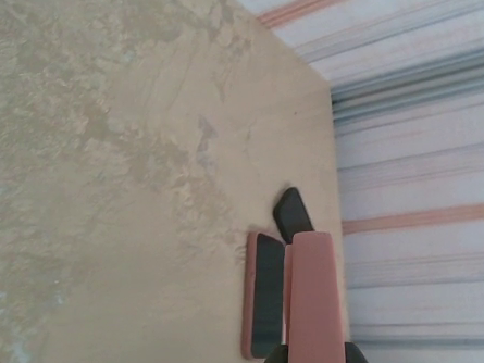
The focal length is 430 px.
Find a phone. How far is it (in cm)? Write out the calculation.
Pixel: (263, 284)
Endpoints: (261, 358), (264, 234)
Apparent size = sqrt((264 - 261)**2 + (358 - 234)**2) = 124 px
Real size ~ 14.5 cm
Depth = focal length * real size / apparent size = 430 * 14.5 / 124 = 50.3 cm
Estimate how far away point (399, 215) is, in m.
0.808
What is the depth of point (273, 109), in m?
0.603
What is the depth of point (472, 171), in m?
0.756
